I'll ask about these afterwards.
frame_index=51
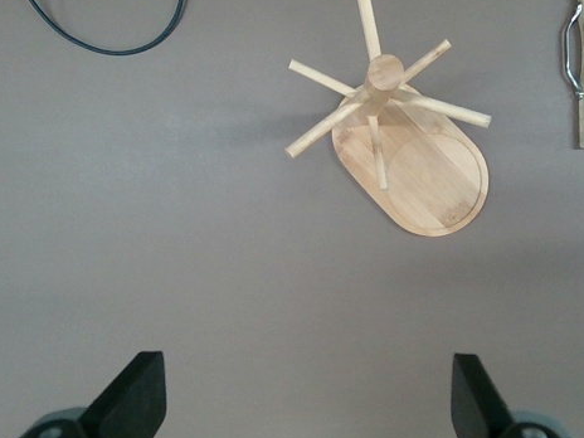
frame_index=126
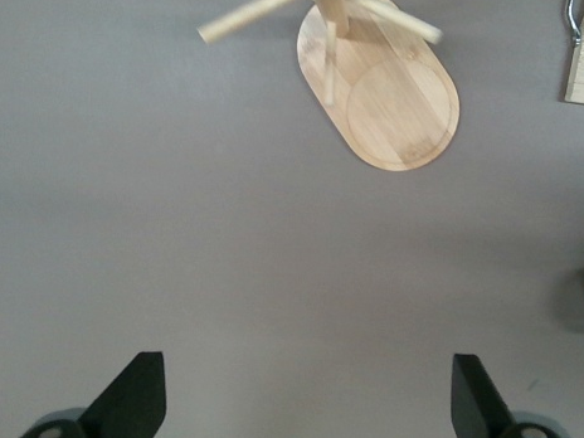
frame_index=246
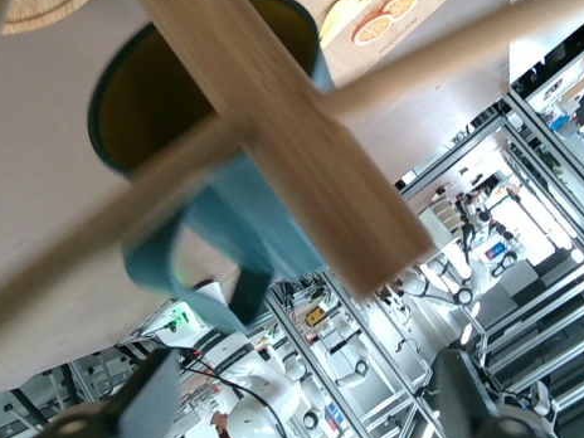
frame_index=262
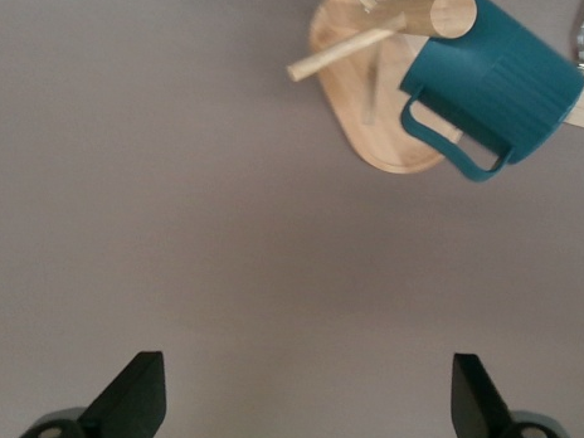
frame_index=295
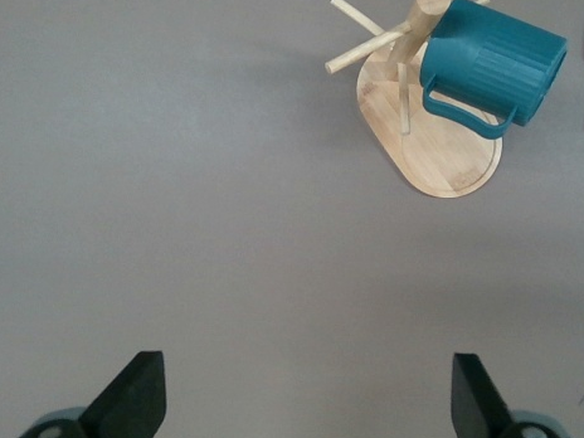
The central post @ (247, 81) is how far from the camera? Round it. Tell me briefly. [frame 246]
12 cm from the camera.
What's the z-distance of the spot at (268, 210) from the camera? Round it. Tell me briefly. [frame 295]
65 cm or so.
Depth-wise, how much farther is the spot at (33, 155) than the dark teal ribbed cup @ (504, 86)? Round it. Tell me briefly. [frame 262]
Around 26 cm, I think.
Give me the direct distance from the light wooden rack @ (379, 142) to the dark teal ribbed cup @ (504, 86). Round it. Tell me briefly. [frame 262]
Best guess: 26 cm.
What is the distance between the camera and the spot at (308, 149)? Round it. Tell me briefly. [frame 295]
Close to 63 cm.
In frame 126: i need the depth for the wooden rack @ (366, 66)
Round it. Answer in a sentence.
The depth is 54 cm.
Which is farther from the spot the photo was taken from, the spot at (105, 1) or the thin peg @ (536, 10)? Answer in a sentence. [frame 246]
It's the spot at (105, 1).
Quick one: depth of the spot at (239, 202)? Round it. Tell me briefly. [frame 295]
Roughly 65 cm.
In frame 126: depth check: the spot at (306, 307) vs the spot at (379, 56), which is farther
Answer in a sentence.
The spot at (306, 307) is further.
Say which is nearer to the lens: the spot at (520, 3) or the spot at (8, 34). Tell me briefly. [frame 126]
the spot at (520, 3)
